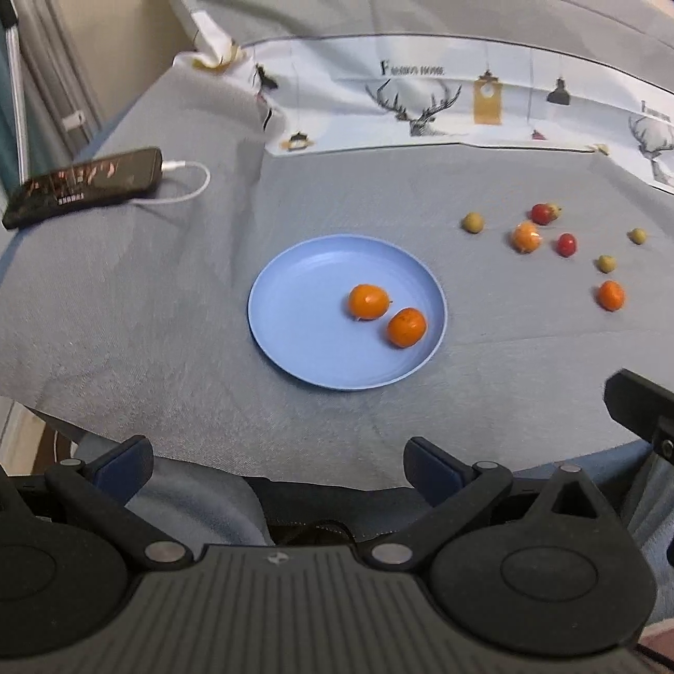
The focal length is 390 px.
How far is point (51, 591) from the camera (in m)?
0.043
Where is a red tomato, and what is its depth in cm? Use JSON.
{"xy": [566, 244], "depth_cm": 40.1}
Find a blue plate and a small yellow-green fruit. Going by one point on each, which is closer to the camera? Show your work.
Blue plate: at (302, 326), depth ≈ 38.8 cm
Small yellow-green fruit: at (472, 223), depth ≈ 44.8 cm
Comparison: 38.8 < 44.8
Closer: blue plate
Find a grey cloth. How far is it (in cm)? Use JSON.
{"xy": [114, 326], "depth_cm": 25.6}
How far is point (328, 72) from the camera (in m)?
0.579
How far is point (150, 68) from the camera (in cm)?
76.0
